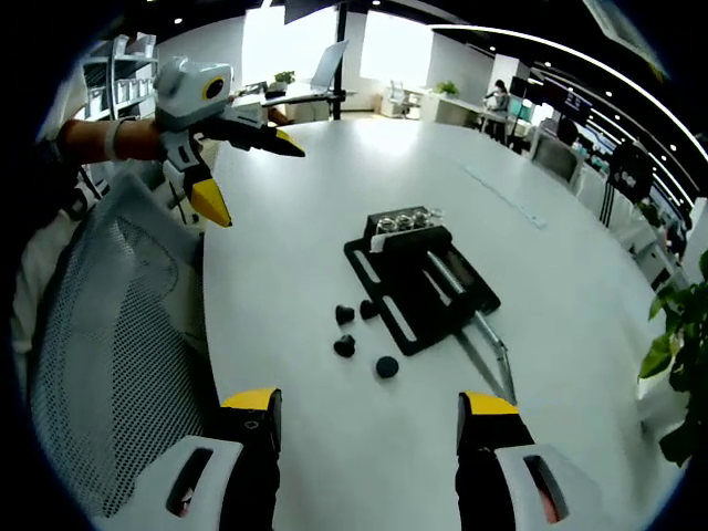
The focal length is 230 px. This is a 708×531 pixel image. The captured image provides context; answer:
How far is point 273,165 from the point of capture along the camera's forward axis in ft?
1.444

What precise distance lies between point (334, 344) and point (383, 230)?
127 mm

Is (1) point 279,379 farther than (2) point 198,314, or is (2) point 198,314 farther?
(2) point 198,314

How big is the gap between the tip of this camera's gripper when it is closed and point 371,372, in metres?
0.073

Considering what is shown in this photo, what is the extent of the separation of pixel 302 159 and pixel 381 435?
1.703 feet

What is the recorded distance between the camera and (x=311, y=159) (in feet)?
1.521

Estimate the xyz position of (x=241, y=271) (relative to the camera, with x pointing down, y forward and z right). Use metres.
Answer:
(-0.012, 0.253, -0.146)

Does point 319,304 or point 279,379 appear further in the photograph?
point 319,304

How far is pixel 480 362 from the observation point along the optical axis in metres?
0.206

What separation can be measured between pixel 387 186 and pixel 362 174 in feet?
0.210

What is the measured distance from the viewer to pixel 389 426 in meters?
0.167

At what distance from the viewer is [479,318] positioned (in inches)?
7.70

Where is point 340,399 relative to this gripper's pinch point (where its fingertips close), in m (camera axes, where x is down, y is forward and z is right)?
(0.037, 0.053, -0.024)

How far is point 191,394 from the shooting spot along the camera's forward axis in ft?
0.533

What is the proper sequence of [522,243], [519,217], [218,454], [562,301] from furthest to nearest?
1. [519,217]
2. [522,243]
3. [562,301]
4. [218,454]

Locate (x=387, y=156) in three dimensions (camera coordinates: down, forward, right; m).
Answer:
(-0.301, 0.509, 0.056)

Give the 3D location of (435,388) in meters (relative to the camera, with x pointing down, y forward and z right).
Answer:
(0.096, 0.189, 0.063)

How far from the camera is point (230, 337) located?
0.200 m

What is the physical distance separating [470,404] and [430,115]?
395.5 cm

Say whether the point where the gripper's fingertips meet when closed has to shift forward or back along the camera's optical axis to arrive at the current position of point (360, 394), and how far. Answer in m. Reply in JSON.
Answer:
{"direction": "forward", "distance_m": 0.057}

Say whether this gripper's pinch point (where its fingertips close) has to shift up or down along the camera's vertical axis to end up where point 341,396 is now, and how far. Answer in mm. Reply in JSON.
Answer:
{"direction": "down", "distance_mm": 34}

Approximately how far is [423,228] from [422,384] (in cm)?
16.6

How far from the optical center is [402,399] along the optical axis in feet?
0.597

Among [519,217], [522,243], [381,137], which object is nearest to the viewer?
[522,243]

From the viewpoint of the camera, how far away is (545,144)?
3.891 feet

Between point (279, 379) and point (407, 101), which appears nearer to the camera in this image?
point (279, 379)

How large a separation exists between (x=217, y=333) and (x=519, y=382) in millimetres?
315
